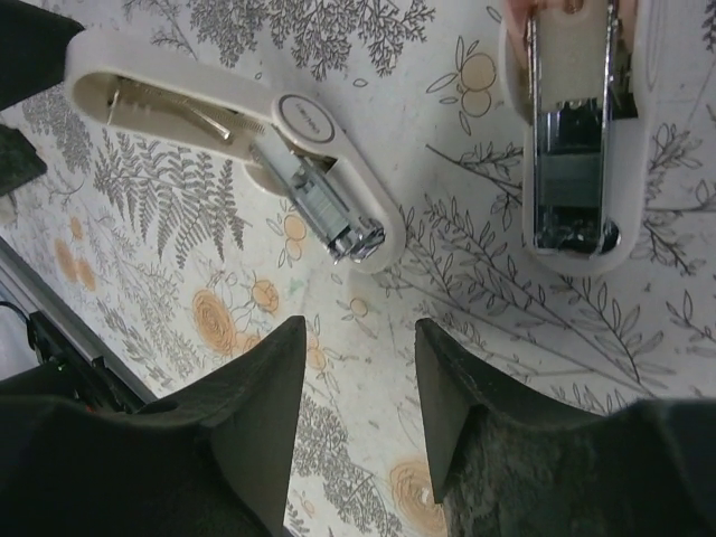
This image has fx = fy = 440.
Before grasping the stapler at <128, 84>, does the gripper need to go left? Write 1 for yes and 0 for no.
1
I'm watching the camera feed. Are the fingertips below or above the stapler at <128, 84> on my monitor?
below
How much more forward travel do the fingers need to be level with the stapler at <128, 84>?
approx. 1.4 in
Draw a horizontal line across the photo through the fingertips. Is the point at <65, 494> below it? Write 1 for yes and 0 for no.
1
